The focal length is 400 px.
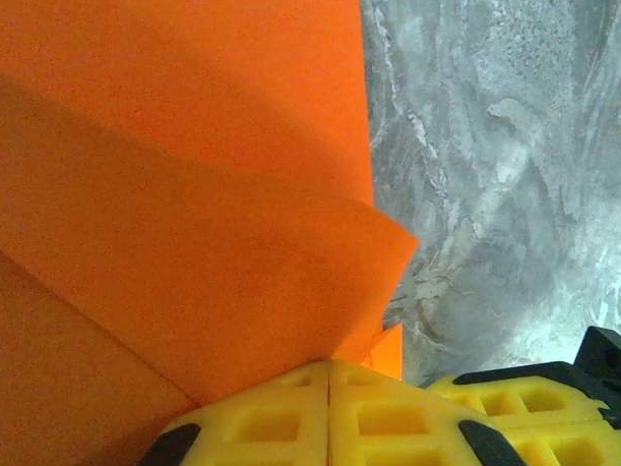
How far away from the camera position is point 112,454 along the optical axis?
6.3cm

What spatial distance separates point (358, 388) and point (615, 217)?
0.259 m

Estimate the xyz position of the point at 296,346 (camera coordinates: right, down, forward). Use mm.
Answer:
(-3, 23, 82)

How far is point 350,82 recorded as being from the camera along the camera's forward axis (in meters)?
0.078

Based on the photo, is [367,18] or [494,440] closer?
[494,440]

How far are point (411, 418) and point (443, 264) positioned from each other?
0.060 m

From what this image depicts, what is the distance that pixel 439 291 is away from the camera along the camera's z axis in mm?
122

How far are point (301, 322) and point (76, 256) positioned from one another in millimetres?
43

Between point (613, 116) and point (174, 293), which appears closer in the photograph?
point (174, 293)

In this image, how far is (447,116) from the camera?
0.103m

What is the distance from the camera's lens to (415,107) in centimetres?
9.4

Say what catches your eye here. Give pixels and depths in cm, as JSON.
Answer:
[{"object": "folded orange layers", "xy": [192, 189], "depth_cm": 6.0}]

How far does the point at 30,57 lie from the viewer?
46mm

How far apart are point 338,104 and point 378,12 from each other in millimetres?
21

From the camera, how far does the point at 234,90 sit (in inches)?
2.44

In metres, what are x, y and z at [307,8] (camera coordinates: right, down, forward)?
(-0.001, -0.039, 0.068)

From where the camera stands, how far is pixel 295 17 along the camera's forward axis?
0.067 metres

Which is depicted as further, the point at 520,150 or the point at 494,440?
the point at 520,150
